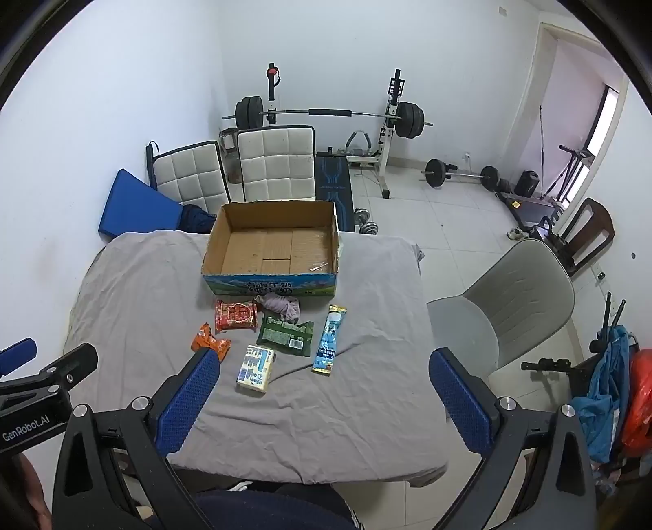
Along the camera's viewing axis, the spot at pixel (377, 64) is 59 inches out.
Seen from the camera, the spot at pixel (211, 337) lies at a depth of 22 inches.
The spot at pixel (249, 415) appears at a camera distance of 18 inches.
